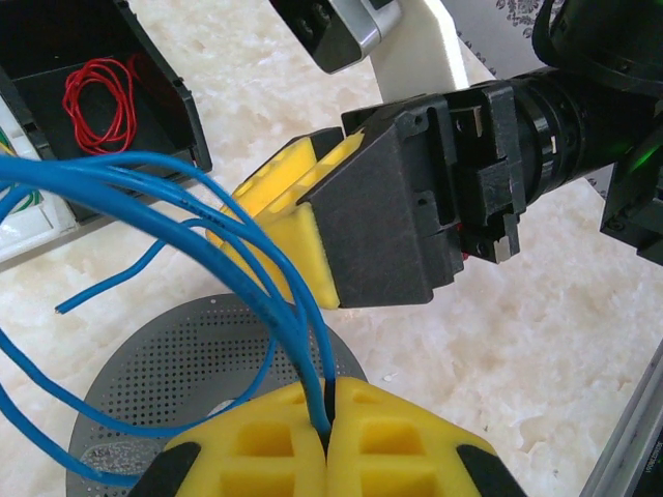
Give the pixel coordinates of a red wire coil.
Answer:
(98, 101)

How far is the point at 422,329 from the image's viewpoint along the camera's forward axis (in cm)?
41.2

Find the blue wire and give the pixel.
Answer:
(308, 353)

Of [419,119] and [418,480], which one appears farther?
[419,119]

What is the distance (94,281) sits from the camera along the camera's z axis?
33.3 centimetres

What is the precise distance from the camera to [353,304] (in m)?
0.129

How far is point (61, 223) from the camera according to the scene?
1.010 feet

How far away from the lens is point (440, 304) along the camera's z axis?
430mm

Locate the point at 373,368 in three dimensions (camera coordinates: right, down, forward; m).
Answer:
(0.046, 0.109, 0.382)

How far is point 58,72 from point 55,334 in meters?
0.250

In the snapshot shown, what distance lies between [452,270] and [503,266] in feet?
1.215

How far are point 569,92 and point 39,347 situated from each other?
37.3cm

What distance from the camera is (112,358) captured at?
258 mm

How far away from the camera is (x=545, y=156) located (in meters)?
0.163

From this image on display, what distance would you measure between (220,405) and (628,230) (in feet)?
0.822

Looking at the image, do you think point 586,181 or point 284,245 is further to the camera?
point 586,181

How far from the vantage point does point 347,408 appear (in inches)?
3.00

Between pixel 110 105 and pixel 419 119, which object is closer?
pixel 419 119

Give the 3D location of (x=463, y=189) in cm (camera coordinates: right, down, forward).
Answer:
(4.6, -2.1, 13.6)
